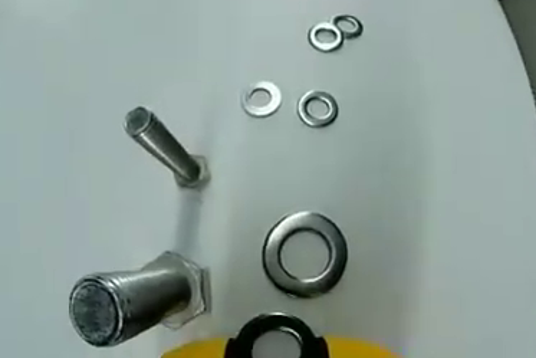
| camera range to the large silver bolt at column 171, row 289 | 9.9 cm |
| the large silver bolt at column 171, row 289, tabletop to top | 7.1 cm |
